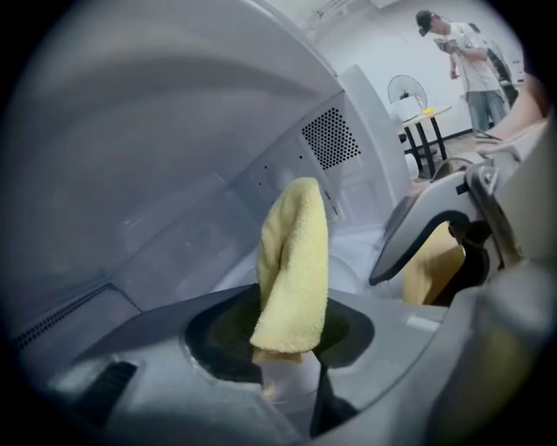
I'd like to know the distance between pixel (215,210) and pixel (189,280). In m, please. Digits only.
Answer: 0.145
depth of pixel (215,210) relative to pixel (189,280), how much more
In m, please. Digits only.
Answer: 0.049
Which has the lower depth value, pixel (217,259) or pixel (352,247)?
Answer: pixel (352,247)
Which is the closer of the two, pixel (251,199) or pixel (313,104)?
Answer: pixel (313,104)
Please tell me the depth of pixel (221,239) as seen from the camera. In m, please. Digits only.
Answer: 0.260
